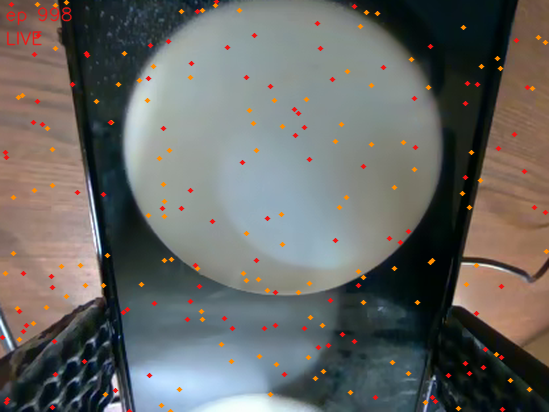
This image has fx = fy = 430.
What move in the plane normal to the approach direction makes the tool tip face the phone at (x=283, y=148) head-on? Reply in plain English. The lateral and vertical move bringing the gripper in line with the phone at (x=283, y=148) is 0.0 in to the right and 1.7 in up.
